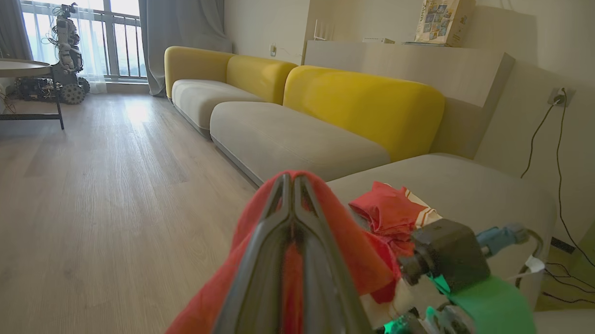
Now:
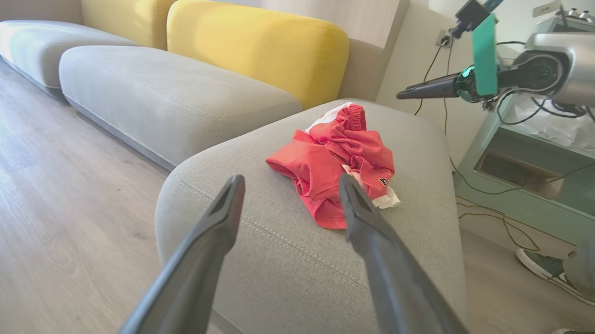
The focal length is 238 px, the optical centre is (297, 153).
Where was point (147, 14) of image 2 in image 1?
[271, 77]
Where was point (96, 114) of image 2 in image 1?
[230, 150]
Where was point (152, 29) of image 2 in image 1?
[274, 89]
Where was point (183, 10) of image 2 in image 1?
[298, 74]
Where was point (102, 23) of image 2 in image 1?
[239, 83]
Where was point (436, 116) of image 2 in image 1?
[547, 181]
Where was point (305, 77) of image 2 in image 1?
[395, 133]
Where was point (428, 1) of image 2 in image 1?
[536, 60]
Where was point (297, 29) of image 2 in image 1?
[390, 91]
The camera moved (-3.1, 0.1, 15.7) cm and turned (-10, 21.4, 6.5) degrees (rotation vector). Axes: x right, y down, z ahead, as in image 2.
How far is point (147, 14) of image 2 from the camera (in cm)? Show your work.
Match in image 1: (271, 77)
Lens distortion: small
Without the rotation = (271, 77) rotated by (10, -21.4, -6.5) degrees = (152, 23)
Shift in y = 23 - 14 = 9 px, too small to triangulate
Depth by eye ~ 149.1 cm
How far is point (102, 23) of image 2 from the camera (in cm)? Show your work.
Match in image 1: (239, 83)
Lens distortion: too large to triangulate
Depth by eye ~ 181.1 cm
